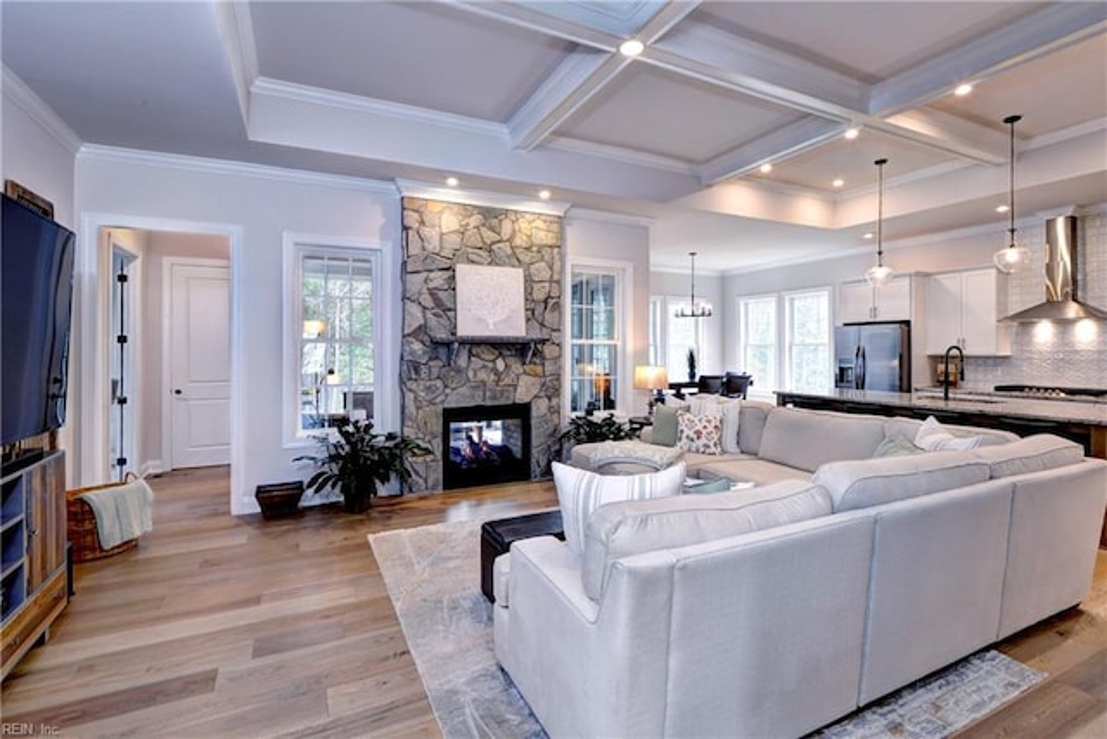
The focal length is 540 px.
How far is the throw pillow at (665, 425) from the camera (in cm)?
458.2
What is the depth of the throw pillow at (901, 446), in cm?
309.8
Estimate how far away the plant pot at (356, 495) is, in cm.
443.6
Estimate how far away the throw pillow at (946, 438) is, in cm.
292.8
